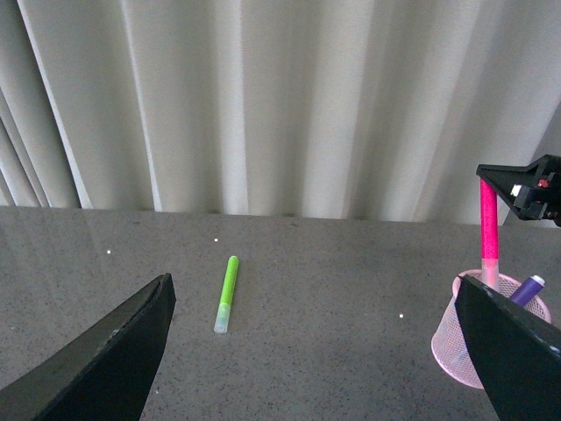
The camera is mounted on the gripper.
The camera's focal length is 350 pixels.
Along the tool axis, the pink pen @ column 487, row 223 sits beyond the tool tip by 207 millimeters.
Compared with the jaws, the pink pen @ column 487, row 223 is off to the right.
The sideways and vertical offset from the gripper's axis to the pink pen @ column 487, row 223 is 190 millimeters right and 104 millimeters down.
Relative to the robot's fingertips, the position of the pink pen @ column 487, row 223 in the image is higher.
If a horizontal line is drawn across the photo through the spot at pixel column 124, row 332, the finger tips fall above it.
